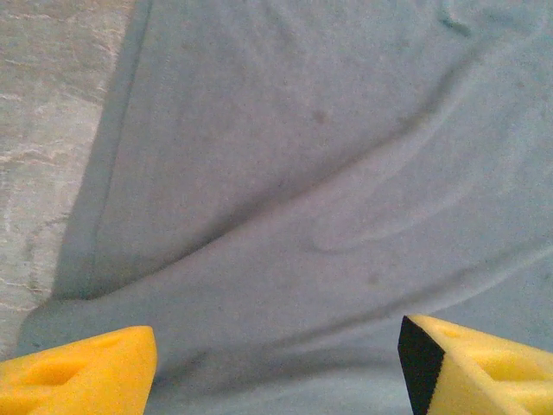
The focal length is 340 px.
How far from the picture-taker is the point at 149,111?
0.645 ft

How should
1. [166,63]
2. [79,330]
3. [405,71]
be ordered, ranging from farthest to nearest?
[405,71], [166,63], [79,330]

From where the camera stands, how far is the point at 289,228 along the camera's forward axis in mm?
224

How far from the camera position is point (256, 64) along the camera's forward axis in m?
0.22

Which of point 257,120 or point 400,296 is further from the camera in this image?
point 400,296

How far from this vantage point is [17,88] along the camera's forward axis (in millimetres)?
174

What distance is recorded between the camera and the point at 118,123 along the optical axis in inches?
7.51

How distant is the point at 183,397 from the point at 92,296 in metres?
0.08

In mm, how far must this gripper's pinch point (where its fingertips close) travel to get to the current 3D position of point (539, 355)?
59

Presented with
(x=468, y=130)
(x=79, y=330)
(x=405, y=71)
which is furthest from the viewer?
(x=468, y=130)

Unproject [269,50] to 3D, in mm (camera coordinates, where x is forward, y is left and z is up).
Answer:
(224, 2, 104)

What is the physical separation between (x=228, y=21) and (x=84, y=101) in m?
0.10

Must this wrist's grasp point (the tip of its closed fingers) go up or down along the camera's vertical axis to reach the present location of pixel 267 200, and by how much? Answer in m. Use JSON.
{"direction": "up", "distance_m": 0.040}

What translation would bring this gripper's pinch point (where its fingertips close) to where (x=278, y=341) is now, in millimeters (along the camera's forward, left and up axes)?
(125, -3, -51)

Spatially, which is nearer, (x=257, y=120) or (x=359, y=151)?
(x=257, y=120)

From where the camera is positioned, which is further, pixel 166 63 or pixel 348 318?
pixel 348 318

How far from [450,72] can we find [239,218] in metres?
0.22

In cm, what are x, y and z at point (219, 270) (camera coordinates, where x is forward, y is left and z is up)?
(20.7, 3.2, -3.8)

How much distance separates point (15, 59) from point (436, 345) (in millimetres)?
224

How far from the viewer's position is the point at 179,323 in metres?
0.20

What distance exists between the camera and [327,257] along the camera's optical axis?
0.765ft

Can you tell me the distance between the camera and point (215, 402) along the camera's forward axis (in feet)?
0.67

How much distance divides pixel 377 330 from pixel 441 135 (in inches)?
6.38

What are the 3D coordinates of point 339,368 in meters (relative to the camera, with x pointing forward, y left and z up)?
(0.232, -0.046, -0.110)

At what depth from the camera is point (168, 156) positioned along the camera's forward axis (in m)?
0.20

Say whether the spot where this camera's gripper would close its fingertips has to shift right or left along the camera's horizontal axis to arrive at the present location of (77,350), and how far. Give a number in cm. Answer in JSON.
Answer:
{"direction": "left", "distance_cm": 4.5}

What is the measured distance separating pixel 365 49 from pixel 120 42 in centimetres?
16.8
